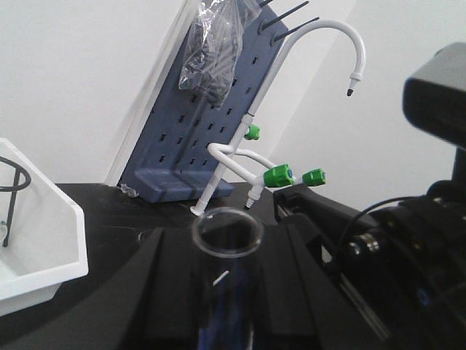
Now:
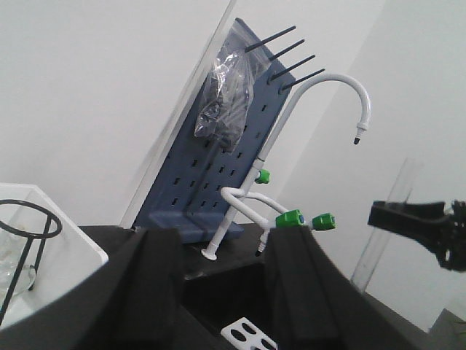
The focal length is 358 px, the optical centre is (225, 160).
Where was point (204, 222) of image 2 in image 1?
[194, 180]
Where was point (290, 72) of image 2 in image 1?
[283, 20]
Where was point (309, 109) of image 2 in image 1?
[303, 62]
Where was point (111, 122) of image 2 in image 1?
[88, 72]
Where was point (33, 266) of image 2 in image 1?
[5, 222]
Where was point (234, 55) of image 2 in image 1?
[220, 0]
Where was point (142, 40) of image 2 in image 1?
out of view
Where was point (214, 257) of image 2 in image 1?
[203, 214]
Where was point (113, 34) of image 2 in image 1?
out of view
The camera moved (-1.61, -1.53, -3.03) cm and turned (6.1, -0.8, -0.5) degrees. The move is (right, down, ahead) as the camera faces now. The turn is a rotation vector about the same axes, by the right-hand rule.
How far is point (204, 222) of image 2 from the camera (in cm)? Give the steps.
Match in image 1: (194, 180)
Lens distortion: small
Corrected for the turn = (194, 180) rotated by (-6.1, 0.8, 0.5) degrees = (198, 218)
Parallax in x = 198 - 204 = -6 px, too small to triangulate
Depth ≈ 99.6 cm
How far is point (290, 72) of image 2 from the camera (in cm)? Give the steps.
Match in image 1: (283, 20)
Lens distortion: small
Corrected for the turn = (283, 20) rotated by (-6.1, 0.8, 0.5) degrees = (287, 63)
Parallax in y = 63 - 72 = -9 px, too small to triangulate
Depth ≈ 109.1 cm
